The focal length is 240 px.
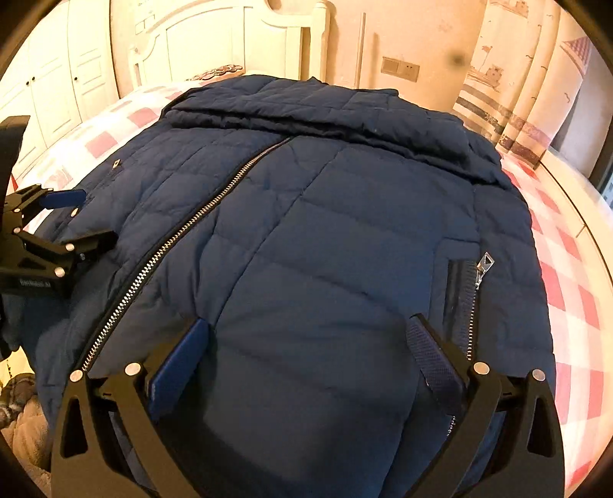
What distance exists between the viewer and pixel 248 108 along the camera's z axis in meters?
0.225

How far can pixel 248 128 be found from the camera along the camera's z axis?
238mm

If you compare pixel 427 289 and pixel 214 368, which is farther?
pixel 427 289

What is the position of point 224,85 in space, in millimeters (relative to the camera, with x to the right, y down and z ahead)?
(-125, -253, 273)

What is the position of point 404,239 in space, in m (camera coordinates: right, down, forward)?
(0.056, -0.008, 0.130)

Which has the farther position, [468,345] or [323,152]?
[323,152]

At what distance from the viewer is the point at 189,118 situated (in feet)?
0.823

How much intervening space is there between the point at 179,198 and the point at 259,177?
0.061 meters

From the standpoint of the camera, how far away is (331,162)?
0.179 m

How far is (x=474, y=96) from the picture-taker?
1.711ft

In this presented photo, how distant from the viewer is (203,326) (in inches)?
3.64

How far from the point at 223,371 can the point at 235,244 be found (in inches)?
2.54

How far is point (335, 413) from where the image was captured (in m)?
0.076

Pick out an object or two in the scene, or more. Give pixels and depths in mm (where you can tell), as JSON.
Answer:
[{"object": "navy quilted puffer jacket", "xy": [326, 238], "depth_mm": 127}, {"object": "fuzzy brown fabric", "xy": [27, 433]}, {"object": "cream headboard", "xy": [230, 42]}]

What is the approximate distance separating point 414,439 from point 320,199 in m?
0.142

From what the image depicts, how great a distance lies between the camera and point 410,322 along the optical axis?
0.312 feet

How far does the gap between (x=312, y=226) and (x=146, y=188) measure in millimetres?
148

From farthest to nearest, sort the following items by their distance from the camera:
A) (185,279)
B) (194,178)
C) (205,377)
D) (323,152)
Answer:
(323,152)
(194,178)
(185,279)
(205,377)
